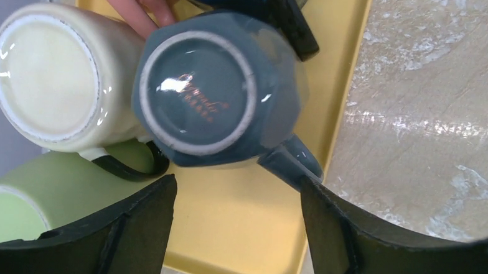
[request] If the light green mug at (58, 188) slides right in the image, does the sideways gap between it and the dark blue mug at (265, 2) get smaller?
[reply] yes
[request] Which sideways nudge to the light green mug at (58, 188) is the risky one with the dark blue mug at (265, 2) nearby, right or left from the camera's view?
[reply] right
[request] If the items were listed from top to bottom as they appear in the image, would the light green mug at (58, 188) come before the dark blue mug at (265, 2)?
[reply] no
